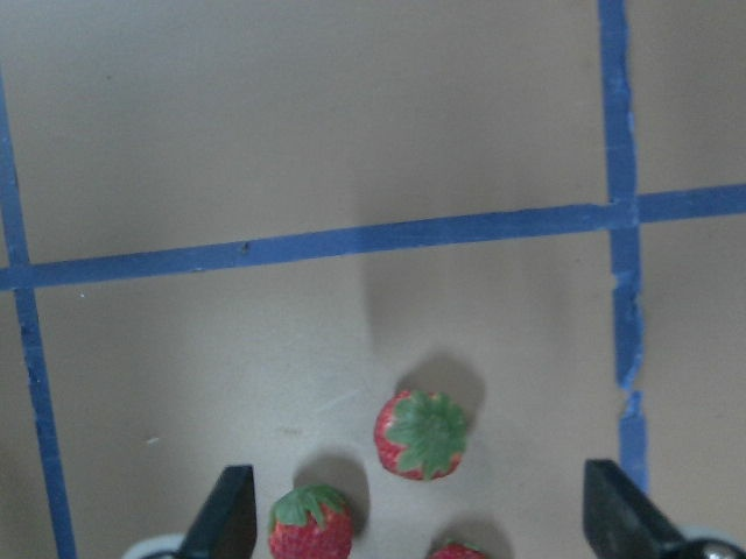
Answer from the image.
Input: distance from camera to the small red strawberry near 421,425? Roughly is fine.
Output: It's roughly 0.18 meters from the lens.
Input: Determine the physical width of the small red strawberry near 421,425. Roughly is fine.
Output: Probably around 0.03 meters.
